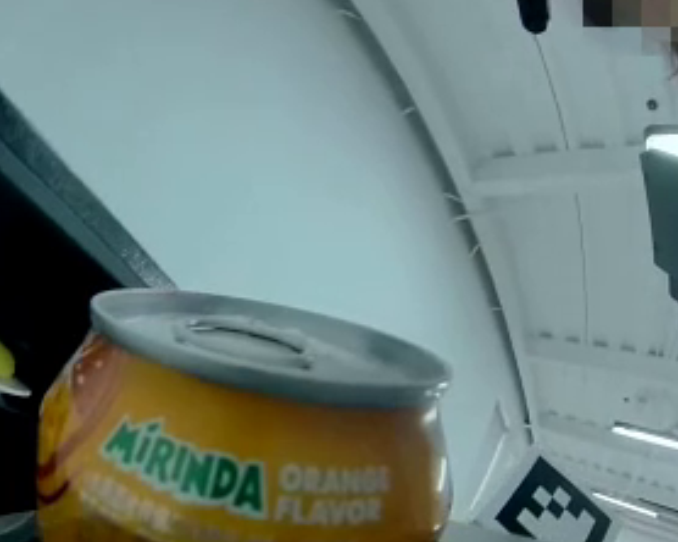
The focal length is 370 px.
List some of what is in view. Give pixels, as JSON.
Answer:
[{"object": "can", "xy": [237, 531]}]

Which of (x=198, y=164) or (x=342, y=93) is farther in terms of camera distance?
(x=342, y=93)

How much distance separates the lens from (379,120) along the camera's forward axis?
179.3cm

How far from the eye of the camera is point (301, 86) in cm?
139.6

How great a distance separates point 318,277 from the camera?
1.430 metres

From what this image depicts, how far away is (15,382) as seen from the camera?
0.859 feet

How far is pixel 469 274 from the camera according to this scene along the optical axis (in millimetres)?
2607

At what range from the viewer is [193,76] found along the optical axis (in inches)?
40.70

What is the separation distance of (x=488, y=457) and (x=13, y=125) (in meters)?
4.239

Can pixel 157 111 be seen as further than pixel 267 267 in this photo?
No

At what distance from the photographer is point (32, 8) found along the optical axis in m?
0.644

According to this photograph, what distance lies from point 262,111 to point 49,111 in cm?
70.6

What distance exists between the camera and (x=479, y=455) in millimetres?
3240

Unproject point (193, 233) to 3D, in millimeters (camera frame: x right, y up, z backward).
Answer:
(-412, 120, -1021)

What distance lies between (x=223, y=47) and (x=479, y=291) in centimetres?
228.4

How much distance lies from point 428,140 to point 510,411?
9.885 feet

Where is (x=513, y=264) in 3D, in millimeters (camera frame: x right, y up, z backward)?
(1276, 63, -2810)

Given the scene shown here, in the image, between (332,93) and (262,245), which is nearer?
(262,245)
